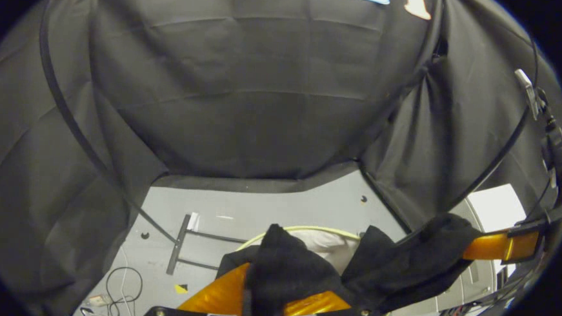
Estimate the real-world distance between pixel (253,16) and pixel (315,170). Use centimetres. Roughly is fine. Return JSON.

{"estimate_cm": 48}

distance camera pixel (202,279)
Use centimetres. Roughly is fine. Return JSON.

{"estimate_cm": 36}

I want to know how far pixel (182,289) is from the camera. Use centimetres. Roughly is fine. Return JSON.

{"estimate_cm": 33}

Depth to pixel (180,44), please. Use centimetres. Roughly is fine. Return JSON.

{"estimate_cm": 31}

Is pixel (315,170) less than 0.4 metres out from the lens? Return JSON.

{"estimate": false}

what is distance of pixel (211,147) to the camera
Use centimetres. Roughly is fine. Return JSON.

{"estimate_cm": 51}

